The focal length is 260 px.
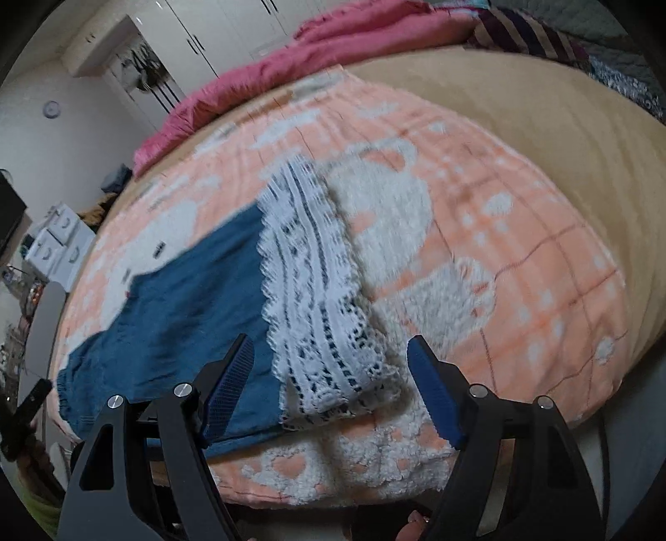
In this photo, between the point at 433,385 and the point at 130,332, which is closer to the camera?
the point at 433,385

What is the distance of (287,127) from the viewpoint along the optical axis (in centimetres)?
39.6

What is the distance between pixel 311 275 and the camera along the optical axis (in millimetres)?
160

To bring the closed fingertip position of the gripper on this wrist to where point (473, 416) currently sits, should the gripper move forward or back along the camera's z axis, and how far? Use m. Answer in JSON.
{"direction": "back", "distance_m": 0.070}

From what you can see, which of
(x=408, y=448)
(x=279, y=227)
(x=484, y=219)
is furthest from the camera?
(x=279, y=227)

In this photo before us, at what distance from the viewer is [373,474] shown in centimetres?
11.1

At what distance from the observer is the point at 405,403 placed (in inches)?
4.67

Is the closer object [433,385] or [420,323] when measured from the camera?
[433,385]

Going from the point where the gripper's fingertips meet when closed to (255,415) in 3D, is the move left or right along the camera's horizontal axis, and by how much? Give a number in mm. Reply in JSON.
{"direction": "left", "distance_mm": 50}

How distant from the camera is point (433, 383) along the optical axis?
0.08 metres

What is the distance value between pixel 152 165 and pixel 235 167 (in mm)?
912

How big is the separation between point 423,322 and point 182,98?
11.901 feet

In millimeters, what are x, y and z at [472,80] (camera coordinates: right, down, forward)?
(252, -343, 304)

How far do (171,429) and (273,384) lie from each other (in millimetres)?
103

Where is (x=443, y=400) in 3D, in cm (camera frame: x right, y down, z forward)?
(3.7, 4.2, 7.1)

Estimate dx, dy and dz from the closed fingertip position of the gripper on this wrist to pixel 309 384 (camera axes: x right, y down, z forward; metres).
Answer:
(-0.012, 0.021, -0.006)

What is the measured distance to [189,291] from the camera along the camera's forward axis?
229 millimetres

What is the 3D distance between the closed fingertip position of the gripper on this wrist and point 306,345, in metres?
0.02

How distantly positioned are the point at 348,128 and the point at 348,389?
12.31 inches

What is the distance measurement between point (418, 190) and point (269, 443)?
21.9 cm

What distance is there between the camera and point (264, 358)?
0.525ft

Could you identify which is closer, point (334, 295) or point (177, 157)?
point (334, 295)

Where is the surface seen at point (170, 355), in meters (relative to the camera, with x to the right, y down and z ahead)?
(-0.148, 0.076, 0.193)

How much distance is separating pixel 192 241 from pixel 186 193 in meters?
0.19

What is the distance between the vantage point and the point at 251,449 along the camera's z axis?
13.8 cm

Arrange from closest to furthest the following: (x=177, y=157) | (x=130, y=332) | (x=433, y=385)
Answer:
(x=433, y=385), (x=130, y=332), (x=177, y=157)

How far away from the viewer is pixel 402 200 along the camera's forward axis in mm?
192
